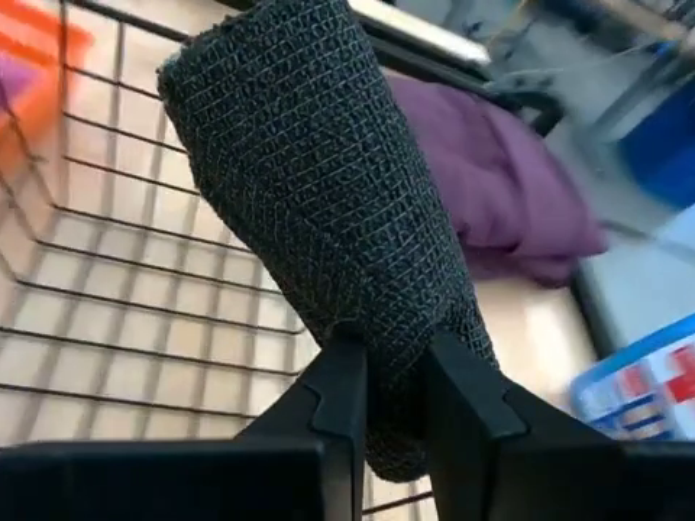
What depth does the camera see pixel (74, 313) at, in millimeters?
About 250 millimeters.
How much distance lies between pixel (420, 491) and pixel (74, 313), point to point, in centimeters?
About 21.7 centimeters.
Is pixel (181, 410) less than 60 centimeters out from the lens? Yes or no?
Yes.
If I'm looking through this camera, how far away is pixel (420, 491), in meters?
About 0.268 meters.
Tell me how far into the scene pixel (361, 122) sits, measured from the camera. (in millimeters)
About 87 millimeters.
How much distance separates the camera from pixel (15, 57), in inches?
About 12.2 inches.
